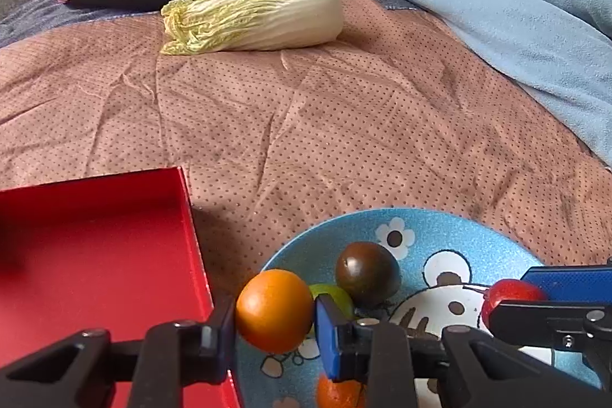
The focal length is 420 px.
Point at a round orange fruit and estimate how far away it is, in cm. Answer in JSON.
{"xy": [274, 310], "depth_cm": 13.9}
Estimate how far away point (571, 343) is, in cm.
11.1
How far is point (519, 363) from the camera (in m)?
0.07
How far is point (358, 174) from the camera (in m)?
0.31
